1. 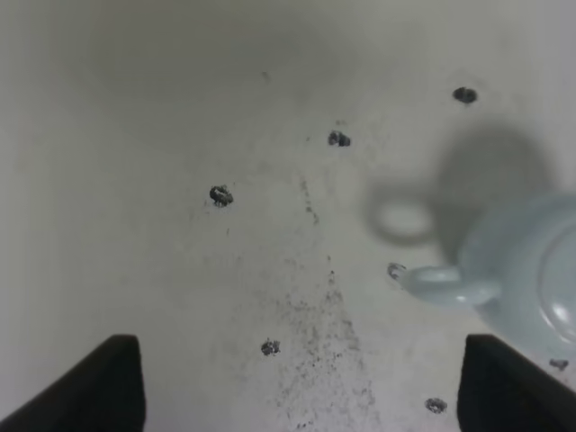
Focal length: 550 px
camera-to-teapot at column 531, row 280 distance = 0.227m
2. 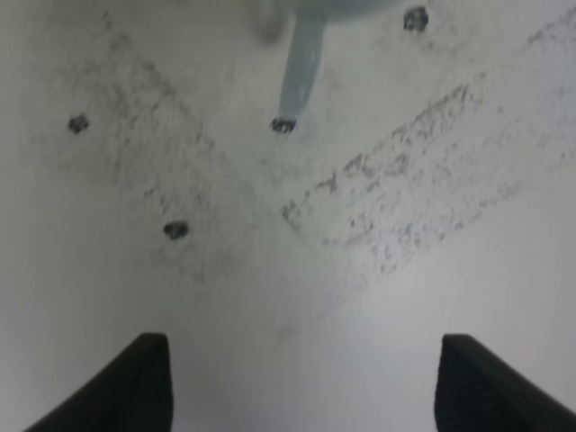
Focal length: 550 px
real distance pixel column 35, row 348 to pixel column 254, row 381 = 0.106m
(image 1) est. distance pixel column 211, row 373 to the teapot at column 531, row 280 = 0.152m
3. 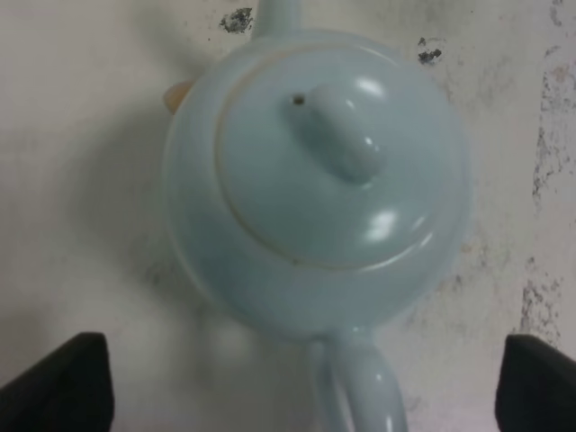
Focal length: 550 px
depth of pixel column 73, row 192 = 0.170m
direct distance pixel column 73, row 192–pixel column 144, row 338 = 0.050m
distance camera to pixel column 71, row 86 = 0.179m
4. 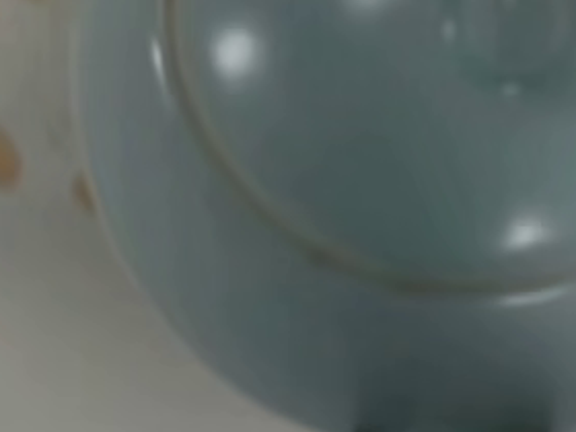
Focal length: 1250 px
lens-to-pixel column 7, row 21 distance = 0.272m
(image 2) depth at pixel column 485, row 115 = 0.245m
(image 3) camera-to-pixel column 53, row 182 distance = 0.170m
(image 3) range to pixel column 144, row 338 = 0.161m
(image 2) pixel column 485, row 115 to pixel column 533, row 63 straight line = 0.029m
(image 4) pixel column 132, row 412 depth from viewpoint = 0.328m
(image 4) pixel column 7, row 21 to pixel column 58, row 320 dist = 0.082m
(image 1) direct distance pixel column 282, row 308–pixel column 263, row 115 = 0.097m
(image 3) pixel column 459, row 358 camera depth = 0.172m
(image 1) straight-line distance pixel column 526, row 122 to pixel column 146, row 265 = 0.211m
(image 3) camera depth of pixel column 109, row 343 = 0.159m
